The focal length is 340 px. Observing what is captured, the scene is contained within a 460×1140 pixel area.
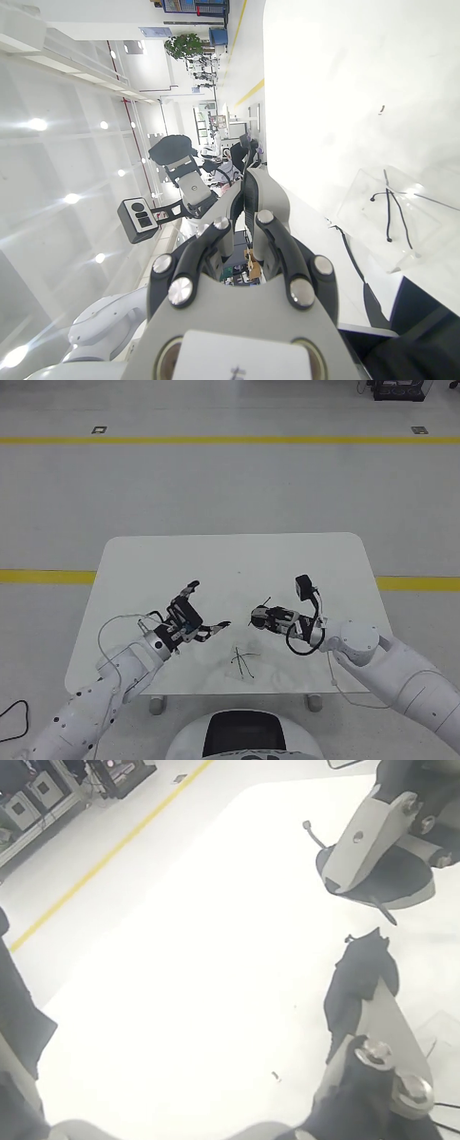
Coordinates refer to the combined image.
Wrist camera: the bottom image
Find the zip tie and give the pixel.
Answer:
[312,836]

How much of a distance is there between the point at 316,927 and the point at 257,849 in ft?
0.690

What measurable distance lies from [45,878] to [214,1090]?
2.589 m

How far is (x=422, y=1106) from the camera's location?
0.282 ft

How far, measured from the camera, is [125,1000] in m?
0.479

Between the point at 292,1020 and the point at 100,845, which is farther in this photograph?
the point at 100,845

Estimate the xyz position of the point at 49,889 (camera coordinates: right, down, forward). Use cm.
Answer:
(-132.7, -44.4, 228.8)

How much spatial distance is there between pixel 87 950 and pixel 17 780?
2092 mm

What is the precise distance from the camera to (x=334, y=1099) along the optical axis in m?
0.080

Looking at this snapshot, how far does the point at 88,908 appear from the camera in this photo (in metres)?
1.967

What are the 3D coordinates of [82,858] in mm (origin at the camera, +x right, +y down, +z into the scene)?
(-1143, -706, 2415)

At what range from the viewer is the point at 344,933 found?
0.432 m

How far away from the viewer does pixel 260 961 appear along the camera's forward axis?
0.447 meters

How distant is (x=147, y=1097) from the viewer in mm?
384

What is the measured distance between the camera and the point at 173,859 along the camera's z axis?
1.968 meters

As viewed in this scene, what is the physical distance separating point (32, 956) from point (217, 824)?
1.693 meters

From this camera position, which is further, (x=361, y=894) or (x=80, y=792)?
(x=80, y=792)

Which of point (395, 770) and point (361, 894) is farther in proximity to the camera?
point (361, 894)
